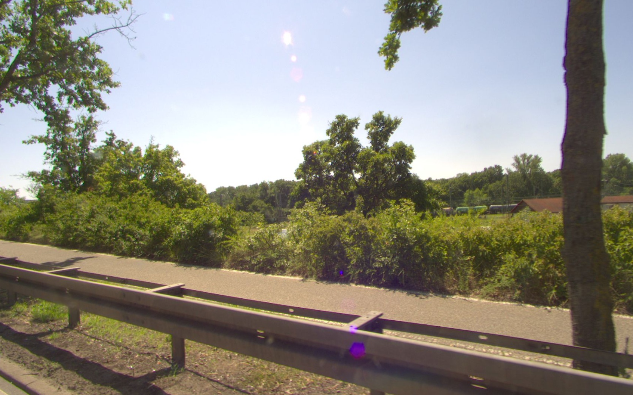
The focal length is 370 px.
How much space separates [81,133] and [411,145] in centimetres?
1719

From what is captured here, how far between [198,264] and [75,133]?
15969mm

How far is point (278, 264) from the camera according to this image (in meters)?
7.32

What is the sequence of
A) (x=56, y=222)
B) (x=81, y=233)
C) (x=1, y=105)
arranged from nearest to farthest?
(x=1, y=105), (x=81, y=233), (x=56, y=222)

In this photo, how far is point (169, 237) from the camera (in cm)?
946

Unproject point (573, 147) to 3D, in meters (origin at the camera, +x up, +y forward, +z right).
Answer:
(0.29, 2.24, 1.58)

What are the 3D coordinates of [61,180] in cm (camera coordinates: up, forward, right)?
(90, 2027, -1379)

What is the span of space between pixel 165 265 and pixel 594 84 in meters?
8.55

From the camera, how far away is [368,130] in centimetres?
1472

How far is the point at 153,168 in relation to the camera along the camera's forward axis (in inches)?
642

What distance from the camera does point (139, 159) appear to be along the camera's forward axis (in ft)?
53.6

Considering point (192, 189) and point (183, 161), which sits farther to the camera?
point (183, 161)

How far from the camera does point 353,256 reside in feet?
21.1

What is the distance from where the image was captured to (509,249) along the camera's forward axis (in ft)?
19.1

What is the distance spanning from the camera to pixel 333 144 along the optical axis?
14.3 meters

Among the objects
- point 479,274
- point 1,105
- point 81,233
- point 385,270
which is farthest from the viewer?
point 81,233

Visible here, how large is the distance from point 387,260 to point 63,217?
13917 mm

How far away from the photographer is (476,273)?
5566 millimetres

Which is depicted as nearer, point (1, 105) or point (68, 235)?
point (1, 105)

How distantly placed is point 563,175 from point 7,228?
2356cm

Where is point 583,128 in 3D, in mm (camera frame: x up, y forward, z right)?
(402, 2193, 1616)

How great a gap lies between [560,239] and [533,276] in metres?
0.74

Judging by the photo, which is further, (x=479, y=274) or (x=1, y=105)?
(x=1, y=105)
